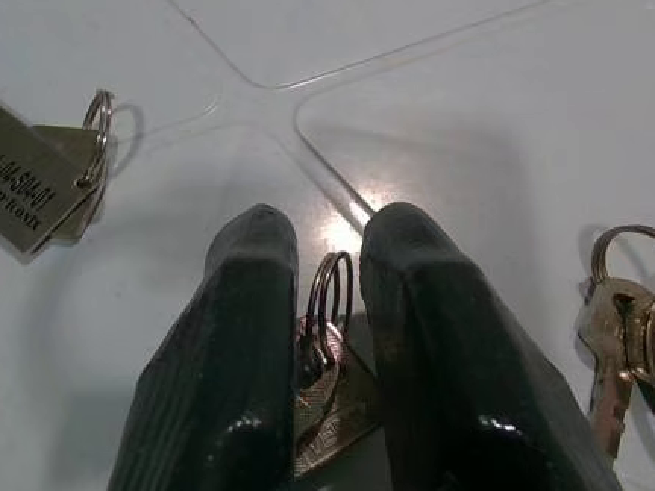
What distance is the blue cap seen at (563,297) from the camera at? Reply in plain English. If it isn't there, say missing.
missing

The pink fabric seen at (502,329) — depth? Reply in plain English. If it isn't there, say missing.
missing

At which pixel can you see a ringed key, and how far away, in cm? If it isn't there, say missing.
(325,347), 11.7 cm

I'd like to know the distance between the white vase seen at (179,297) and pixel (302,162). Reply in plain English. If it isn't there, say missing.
missing

